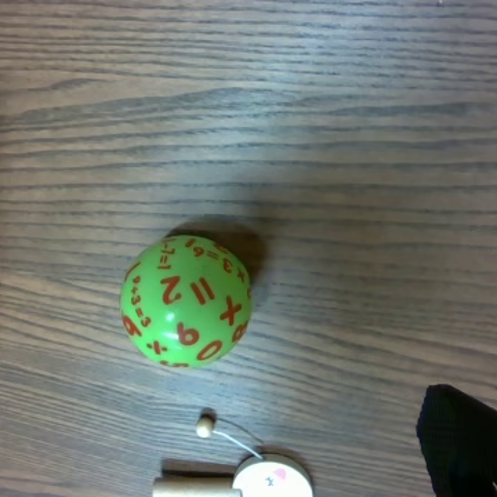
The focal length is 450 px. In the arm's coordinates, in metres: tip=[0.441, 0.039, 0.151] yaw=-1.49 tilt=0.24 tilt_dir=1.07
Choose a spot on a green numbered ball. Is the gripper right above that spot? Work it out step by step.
Green numbered ball: pixel (187, 305)
Spot straight below the gripper: (260, 227)
Error right in the image ≈ -0.026 m
Error up in the image ≈ -0.020 m
Image right, in the arm's axes = (cos(yaw), sin(yaw)) = (cos(-1.49), sin(-1.49)) = (0.081, -0.997)
Image up, in the arm's axes = (-sin(yaw), cos(yaw)) = (0.997, 0.081)
Move = error right × image right + error up × image up = -0.026 × (0.081, -0.997) + (-0.020) × (0.997, 0.081) = (-0.022, 0.024) m
Target = tip + move = (0.441, 0.039) + (-0.022, 0.024) = (0.419, 0.063) m
Distance to move = √((-0.022)² + 0.024²) = 0.033 m
Lined up (within 0.02 m)? 0.033 ≥ 0.02, so no
